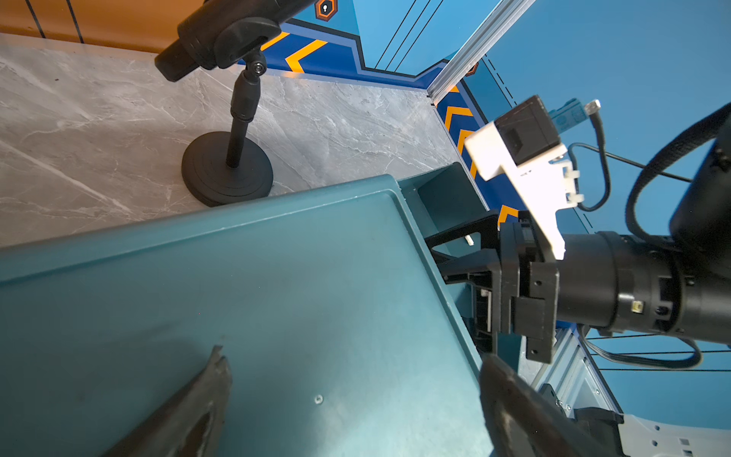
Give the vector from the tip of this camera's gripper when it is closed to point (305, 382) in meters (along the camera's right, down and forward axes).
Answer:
(-0.023, 0.014, 0.015)

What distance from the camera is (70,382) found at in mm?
78

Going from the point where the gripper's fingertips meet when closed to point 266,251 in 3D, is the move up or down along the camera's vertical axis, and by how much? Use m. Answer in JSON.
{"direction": "up", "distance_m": 0.039}

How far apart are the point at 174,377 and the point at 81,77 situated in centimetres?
41.6

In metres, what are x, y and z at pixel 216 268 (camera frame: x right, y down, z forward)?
(-0.060, 0.017, 0.108)

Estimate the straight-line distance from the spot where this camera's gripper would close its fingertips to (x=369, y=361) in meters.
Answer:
0.036

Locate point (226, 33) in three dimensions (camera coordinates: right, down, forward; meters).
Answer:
(-0.093, -0.126, 0.180)

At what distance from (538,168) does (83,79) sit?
0.496 metres

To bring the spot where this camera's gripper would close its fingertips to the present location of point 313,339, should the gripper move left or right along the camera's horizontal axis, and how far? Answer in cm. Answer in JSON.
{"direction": "left", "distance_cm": 2.1}

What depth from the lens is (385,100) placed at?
0.632 m

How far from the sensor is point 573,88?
0.568 metres

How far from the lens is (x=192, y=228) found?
0.107 m

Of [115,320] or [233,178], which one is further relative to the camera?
[233,178]

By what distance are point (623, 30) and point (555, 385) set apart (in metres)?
0.681

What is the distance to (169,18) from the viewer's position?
1.198 feet

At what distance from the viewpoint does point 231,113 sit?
0.270 m

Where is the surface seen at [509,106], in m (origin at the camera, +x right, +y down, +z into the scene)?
(0.397, -0.291, 0.670)

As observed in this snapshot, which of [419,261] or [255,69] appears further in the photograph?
[255,69]

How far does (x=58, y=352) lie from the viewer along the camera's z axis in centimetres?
7.9

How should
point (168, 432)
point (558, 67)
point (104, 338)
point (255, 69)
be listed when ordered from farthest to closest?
1. point (558, 67)
2. point (255, 69)
3. point (104, 338)
4. point (168, 432)

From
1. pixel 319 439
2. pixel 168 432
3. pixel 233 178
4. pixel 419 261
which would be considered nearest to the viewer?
pixel 168 432

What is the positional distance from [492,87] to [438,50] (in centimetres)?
17.6

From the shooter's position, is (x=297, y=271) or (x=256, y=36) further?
(x=256, y=36)

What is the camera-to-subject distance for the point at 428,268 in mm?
170

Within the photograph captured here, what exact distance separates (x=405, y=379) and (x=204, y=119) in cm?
41.1

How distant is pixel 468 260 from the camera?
177mm
